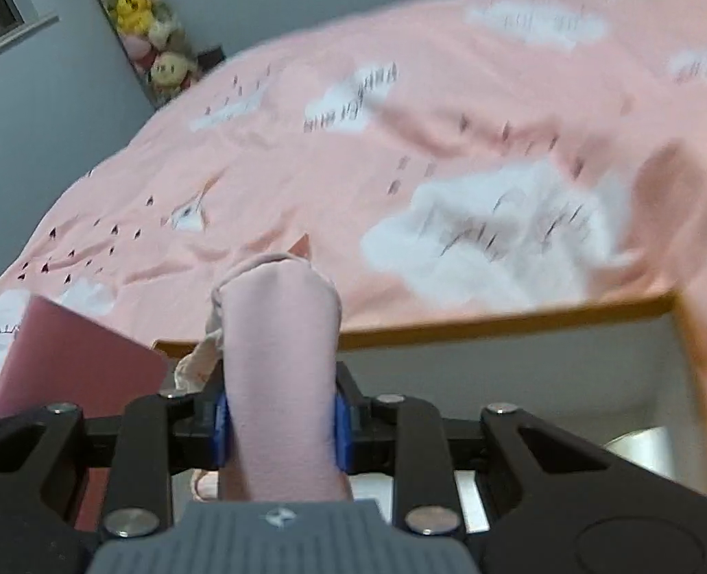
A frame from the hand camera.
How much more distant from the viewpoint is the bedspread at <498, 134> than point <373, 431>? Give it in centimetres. 42.8
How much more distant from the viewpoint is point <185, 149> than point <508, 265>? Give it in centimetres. 37.2
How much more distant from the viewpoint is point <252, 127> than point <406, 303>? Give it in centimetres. 36.1
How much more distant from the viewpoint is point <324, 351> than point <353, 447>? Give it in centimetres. 2.4
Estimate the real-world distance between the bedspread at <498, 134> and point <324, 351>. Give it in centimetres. 47.5
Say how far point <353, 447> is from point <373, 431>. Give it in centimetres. 0.5
